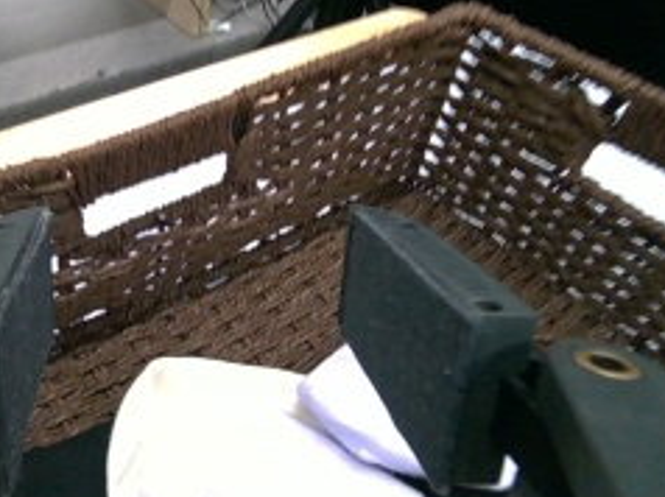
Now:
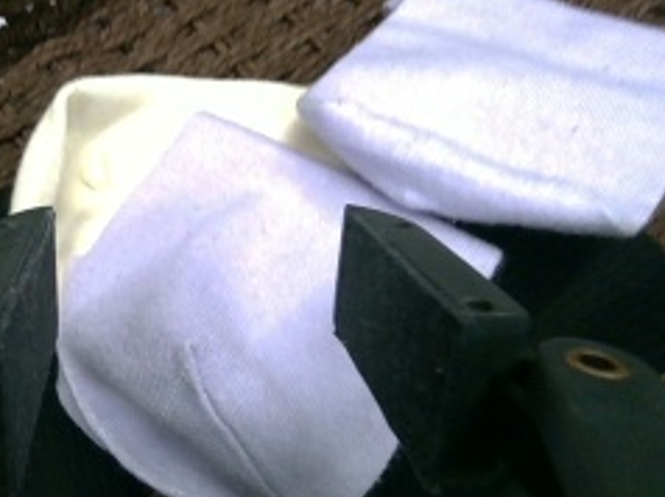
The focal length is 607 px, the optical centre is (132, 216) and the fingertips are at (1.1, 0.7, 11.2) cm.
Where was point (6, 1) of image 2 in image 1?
[110, 300]
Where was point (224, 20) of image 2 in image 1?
[250, 323]
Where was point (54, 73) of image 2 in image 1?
[136, 349]
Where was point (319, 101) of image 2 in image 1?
[310, 388]
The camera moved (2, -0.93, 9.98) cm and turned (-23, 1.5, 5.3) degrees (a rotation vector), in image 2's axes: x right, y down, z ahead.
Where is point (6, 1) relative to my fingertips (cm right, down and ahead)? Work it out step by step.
Same point in image 1: (110, 300)
Lens distortion: small
Without the rotation = (110, 300) rotated by (23, -1.5, -5.3) degrees = (90, 55)
Shift in x = 90 − 6 = 84 px
Pixels from centre = 90 − 132 = -42 px
Depth = (focal length × move right − pixels from centre × move ahead) / shift = (607 × 2 − (-42) × 9.98) / 84 = (1214 − (-419.16)) / 84 = 1633.16 / 84 = 19.4 cm
Right of the camera = (x − centre x) × depth / focal length = (6 − 132) × 19.4 / 607 = -4.0 cm
Down from the camera = (y − centre y) × depth / focal length = (1 − 216) × 19.4 / 607 = -6.9 cm
From the fingertips = (right, down, depth) − fingertips = (-4.0, -6.9, 19.4) − (1.1, 0.7, 11.2) = (-5.1, -7.6, 8.2) cm
Is that point where the fingertips would close? no
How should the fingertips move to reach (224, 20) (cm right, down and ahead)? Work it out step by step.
Same point in image 1: (250, 323)
Lens distortion: small
Without the rotation = (250, 323) rotated by (23, -1.5, -5.3) degrees = (233, 65)
Shift in y = 65 − 20 = 45 px
Pixels from centre = 65 − 216 = -151 px
Depth = (focal length × move down − pixels from centre × move ahead) / shift = (607 × (-0.93) − (-151) × 9.98) / 45 = (-564.51 − (-1506.98)) / 45 = 942.47 / 45 = 20.9 cm
Right of the camera = (x − centre x) × depth / focal length = (224 − 132) × 20.9 / 607 = 3.2 cm
Down from the camera = (y − centre y) × depth / focal length = (20 − 216) × 20.9 / 607 = -6.7 cm
From the fingertips = (right, down, depth) − fingertips = (3.2, -6.7, 20.9) − (1.1, 0.7, 11.2) = (2.1, -7.4, 9.7) cm
Is that point where the fingertips would close? no
